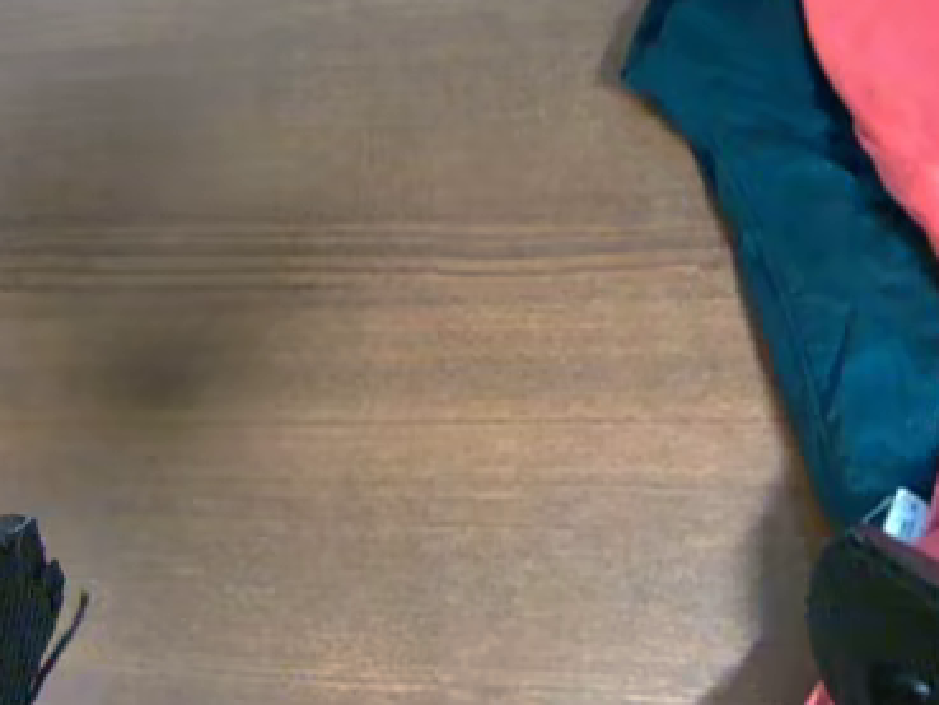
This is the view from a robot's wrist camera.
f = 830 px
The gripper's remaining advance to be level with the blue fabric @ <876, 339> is 217 millimetres.
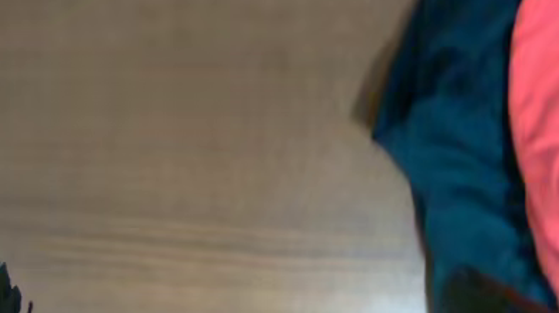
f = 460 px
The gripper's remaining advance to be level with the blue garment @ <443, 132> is 216 millimetres.
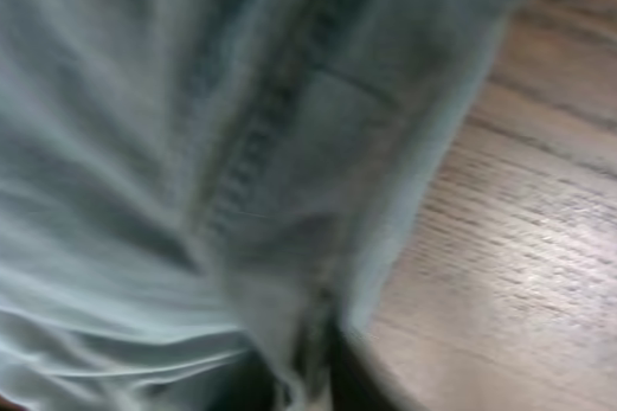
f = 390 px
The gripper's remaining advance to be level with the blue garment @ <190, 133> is 19 millimetres.
